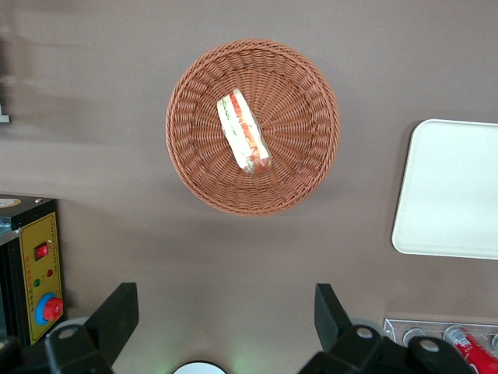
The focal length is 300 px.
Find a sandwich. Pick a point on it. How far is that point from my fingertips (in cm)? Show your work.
Where the fingertips would meet: pixel (228, 287), depth ≈ 16.3 cm
Sandwich: pixel (242, 131), depth ≈ 46.7 cm
Ahead = object depth - fingertip depth = 46.7 - 16.3 = 30.4 cm
Right of the fingertips ≈ -0.1 cm
Down from the fingertips ≈ -14.5 cm
Straight-line distance = √(ahead² + right² + down²) = √(30.4² + (-0.1)² + (-14.5)²) = 33.7 cm
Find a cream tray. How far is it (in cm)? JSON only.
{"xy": [455, 188], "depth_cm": 58.3}
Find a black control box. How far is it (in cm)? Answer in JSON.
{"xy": [31, 265], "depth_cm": 52.9}
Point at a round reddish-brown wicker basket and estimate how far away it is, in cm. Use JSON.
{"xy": [311, 173], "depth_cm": 53.7}
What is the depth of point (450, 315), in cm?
65.2
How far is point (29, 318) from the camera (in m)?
0.531
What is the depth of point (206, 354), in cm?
68.4
